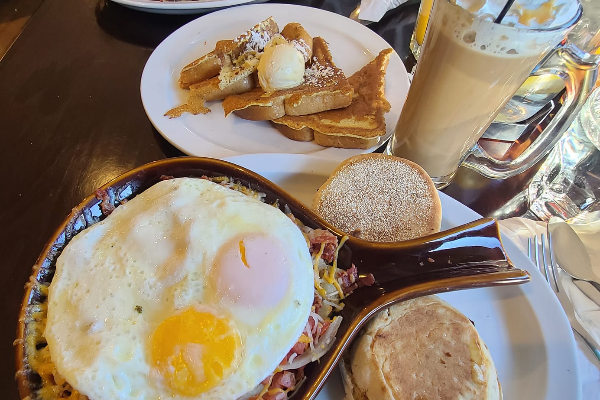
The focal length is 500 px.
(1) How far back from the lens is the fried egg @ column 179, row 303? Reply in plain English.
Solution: The z-distance from the camera to the fried egg @ column 179, row 303 is 26.1 cm.
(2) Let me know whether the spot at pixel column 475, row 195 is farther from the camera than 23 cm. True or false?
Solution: True.
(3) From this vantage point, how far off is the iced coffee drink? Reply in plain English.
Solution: From the viewpoint of this photo, the iced coffee drink is 28.6 cm away.
